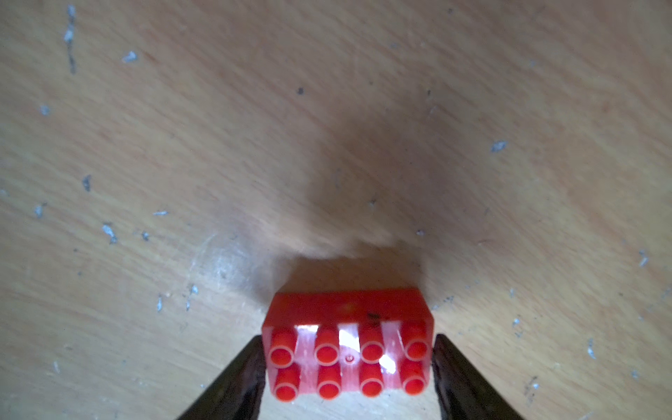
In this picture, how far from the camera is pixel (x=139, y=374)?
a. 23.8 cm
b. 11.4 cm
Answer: b.
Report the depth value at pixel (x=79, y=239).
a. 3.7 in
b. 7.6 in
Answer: a.
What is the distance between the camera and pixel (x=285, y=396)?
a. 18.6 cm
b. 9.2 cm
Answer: b.
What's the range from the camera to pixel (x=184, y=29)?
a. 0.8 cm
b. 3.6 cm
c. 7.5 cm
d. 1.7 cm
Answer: c.
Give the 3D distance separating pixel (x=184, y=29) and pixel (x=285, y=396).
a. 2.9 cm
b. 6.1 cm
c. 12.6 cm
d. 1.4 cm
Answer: c.
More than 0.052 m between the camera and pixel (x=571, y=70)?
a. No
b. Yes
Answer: b.
